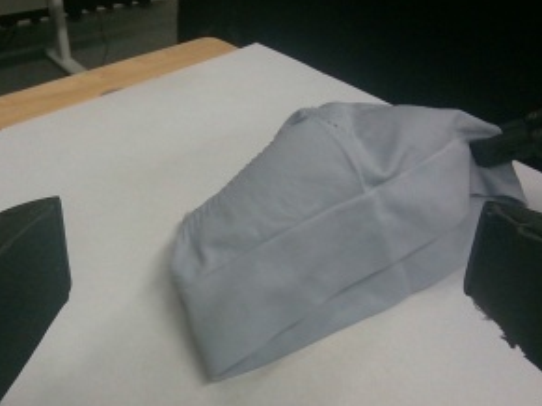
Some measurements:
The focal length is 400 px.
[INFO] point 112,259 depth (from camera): 0.287 meters
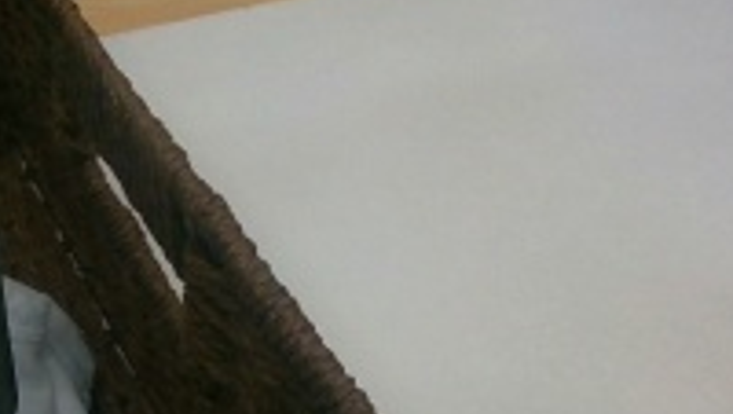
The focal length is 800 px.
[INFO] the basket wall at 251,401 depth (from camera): 0.166 meters
